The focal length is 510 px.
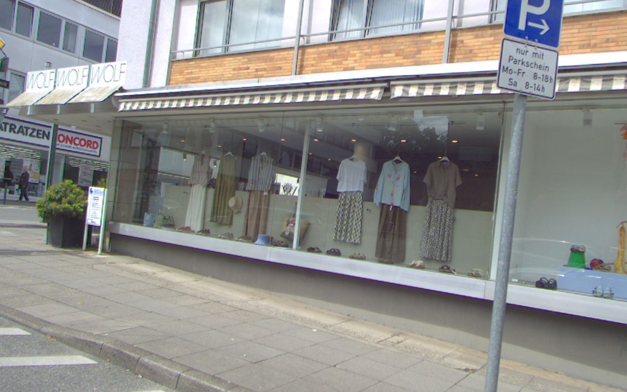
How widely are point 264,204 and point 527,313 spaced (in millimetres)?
4738

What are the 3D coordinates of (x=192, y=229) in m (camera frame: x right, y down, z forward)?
(-2.26, 0.60, 9.77)

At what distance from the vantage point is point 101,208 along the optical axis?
992 centimetres

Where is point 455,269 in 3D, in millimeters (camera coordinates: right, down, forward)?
(1925, 953, 6788)

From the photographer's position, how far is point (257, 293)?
7.85 metres

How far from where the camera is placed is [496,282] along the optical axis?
5.96 m

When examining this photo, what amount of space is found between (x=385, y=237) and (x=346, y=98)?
207 cm

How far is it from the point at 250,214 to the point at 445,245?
11.7ft

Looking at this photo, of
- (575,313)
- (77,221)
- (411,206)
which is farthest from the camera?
(77,221)

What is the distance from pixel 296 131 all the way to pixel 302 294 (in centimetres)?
307

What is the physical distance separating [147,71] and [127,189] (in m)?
3.96

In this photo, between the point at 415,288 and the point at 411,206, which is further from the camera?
the point at 411,206

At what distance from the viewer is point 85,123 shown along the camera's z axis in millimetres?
11749

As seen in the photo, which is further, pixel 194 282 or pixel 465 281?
pixel 194 282

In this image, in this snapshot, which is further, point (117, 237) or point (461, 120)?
point (117, 237)

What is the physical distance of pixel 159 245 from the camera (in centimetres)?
959

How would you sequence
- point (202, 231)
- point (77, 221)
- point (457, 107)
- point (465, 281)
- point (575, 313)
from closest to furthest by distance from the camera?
point (575, 313) < point (465, 281) < point (457, 107) < point (202, 231) < point (77, 221)

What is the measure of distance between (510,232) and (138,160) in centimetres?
777

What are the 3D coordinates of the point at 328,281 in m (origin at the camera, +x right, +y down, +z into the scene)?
(0.22, 1.16, 7.24)

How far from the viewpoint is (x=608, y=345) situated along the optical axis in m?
5.05

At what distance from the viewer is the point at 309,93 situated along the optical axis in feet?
22.7

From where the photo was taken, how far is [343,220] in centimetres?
789

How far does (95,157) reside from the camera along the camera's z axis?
30145mm
